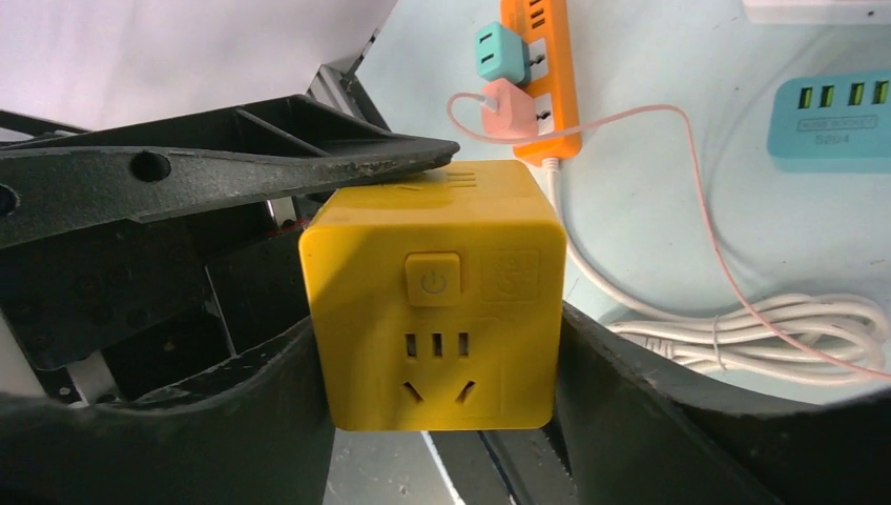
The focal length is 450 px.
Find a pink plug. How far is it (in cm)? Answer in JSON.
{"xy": [509, 121], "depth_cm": 34.2}
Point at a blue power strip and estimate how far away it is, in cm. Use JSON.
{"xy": [830, 121], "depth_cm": 24.8}
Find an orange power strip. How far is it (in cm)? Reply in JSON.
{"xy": [555, 97], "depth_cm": 36.4}
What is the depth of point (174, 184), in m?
0.119
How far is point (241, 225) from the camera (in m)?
0.178
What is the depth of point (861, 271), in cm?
25.7
